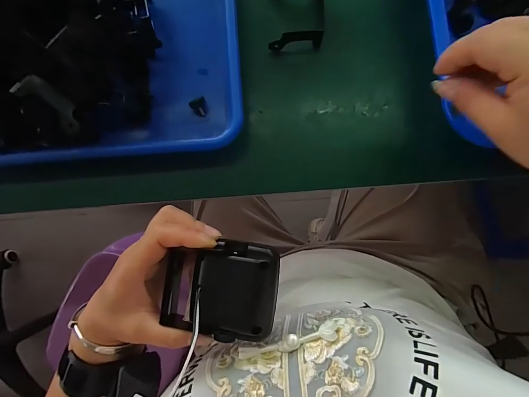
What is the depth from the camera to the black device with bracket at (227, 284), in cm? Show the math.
Opposite edges: (163, 290), (278, 290)
True size parallel to the image plane ~ 8.5 cm
Size in the image = 278 - 163 = 115 px
Focal length ~ 300 px
Distance = focal length * true size / size in the image = 300 * 8.5 / 115 = 22.2 cm
